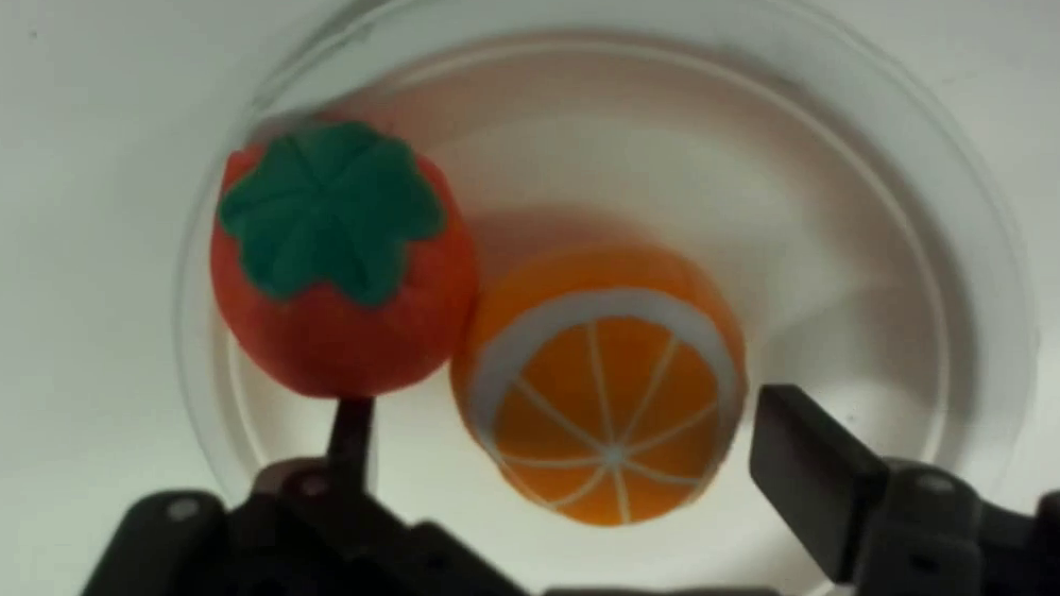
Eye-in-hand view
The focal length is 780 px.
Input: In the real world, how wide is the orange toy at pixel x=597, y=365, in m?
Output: about 0.052 metres
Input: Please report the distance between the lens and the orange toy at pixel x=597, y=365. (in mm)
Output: about 138 millimetres
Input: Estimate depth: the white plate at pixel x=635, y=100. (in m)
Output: about 0.147 metres
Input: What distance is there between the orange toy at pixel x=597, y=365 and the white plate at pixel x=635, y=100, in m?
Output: about 0.051 metres
